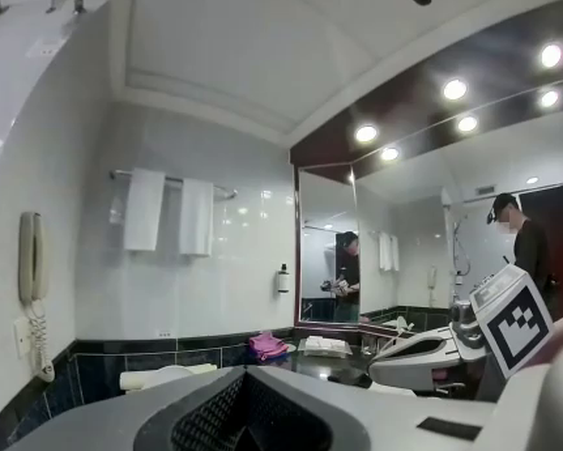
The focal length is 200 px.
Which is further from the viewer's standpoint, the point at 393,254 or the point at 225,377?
the point at 393,254

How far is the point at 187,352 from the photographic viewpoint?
72.6 cm

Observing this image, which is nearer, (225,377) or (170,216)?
(225,377)

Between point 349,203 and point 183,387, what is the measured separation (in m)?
1.338

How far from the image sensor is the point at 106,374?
18.89 inches

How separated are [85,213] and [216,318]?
78.7 cm

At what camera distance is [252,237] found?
3.556ft

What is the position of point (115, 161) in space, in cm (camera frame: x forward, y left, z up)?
(73.5, 75.3, 34.2)

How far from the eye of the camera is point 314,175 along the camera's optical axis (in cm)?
139.0

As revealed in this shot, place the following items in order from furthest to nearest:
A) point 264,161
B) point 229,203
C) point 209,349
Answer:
point 264,161 > point 229,203 > point 209,349

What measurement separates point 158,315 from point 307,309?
0.852m

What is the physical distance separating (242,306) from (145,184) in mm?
753

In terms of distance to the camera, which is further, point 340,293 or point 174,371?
point 340,293

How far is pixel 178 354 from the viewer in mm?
697

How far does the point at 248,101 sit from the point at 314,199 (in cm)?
71.6

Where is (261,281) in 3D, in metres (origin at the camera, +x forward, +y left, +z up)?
(1.055, 0.104, -0.309)

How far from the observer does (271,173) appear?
1.273 metres

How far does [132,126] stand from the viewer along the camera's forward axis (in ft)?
2.680

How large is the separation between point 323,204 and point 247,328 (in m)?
0.903

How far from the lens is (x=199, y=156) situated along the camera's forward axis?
1001mm

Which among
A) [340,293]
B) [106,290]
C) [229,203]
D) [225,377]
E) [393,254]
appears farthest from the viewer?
[393,254]

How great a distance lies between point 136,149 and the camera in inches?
31.77

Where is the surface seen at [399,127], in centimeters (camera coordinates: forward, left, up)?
(101.8, -64.9, 55.1)
